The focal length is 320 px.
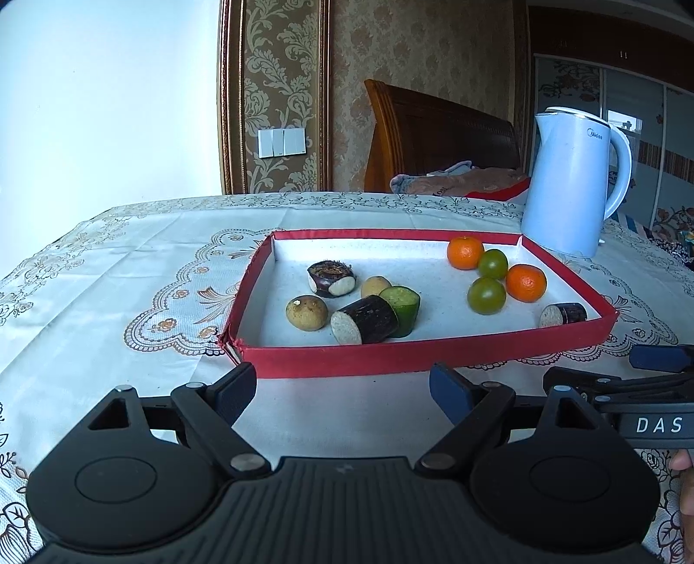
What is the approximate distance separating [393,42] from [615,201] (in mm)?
1236

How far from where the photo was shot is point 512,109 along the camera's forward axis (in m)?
2.215

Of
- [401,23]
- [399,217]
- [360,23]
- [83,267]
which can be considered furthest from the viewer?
[401,23]

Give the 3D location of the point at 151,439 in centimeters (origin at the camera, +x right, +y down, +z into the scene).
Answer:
(-4.5, 3.5, 6.0)

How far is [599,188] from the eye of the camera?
0.378m

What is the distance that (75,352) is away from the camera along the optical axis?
20.6cm

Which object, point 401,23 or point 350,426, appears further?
point 401,23

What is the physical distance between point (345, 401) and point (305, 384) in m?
0.029

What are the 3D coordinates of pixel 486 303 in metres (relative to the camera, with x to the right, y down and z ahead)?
(0.123, 0.013, 0.259)

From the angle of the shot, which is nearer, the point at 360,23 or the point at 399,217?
the point at 399,217

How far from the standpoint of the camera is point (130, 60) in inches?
22.84

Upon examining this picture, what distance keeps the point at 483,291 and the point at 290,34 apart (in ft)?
3.360

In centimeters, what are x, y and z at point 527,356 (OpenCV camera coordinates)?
(14.2, 5.2, 21.8)

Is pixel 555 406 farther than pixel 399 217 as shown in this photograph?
No

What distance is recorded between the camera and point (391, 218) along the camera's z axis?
0.510 m

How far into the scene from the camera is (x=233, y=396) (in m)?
0.108

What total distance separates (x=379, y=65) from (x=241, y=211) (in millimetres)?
1075

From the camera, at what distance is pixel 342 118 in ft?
3.731

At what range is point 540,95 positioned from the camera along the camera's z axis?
267.3cm

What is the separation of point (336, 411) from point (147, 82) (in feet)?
3.130

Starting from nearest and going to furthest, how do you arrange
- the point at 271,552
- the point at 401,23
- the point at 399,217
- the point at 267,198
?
the point at 271,552 → the point at 399,217 → the point at 267,198 → the point at 401,23

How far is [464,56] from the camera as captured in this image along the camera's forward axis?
1548 mm

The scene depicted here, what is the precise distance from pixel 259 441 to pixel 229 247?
0.295 meters
